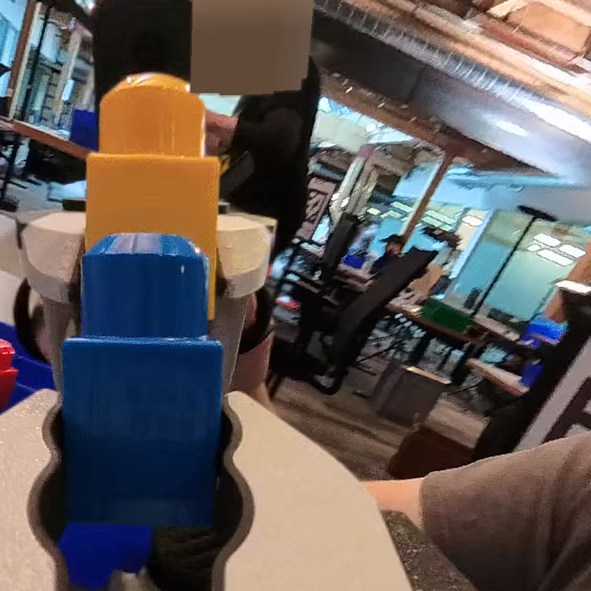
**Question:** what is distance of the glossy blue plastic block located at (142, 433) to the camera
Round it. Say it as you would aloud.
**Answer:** eleven centimetres

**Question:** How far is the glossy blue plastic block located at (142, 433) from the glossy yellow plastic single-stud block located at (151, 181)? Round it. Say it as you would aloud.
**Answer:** five centimetres

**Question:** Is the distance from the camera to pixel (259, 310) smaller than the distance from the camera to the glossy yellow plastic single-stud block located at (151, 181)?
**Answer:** nope

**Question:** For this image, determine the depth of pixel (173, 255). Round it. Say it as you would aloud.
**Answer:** eleven centimetres

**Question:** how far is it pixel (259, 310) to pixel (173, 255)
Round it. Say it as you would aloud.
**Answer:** thirteen centimetres

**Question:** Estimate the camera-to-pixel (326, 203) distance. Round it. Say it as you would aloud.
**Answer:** three hundred thirty-two centimetres

